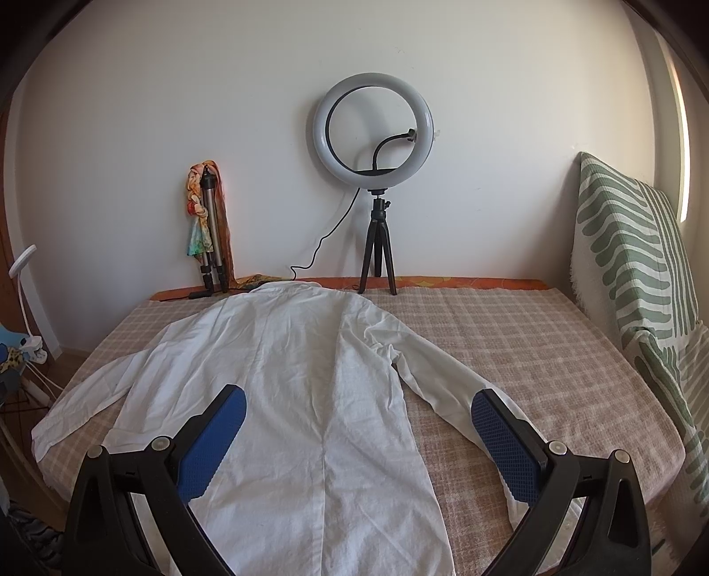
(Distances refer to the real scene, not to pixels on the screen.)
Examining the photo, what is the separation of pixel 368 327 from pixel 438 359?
13.1 centimetres

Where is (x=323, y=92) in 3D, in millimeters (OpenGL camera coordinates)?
(-73, 462, -464)

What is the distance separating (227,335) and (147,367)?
0.542ft

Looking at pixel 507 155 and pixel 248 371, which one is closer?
pixel 248 371

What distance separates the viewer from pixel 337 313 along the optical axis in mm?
517

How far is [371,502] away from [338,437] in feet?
0.279

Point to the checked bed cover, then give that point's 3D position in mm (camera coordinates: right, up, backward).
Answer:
[523,355], at (280, -82, -398)

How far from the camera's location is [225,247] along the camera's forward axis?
0.614 metres

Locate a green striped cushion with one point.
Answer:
[638,266]

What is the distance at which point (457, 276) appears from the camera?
0.683 m

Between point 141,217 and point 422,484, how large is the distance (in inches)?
35.79

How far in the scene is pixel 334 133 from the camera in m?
0.517

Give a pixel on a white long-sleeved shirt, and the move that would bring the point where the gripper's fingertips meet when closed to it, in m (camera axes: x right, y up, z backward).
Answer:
[284,390], offset (-0.098, -0.076, -0.220)

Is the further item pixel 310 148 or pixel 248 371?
pixel 310 148

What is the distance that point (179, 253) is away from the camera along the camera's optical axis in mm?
666

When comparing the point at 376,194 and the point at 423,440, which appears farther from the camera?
the point at 376,194

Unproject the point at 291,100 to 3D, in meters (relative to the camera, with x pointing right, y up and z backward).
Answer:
(-0.144, 0.453, -0.471)

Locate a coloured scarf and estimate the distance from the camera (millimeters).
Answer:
(198, 240), 582 millimeters

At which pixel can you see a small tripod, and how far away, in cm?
[379, 216], 55.2 cm

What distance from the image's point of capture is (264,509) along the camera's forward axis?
20.1 centimetres

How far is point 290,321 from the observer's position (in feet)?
1.620

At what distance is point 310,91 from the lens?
46.1 centimetres
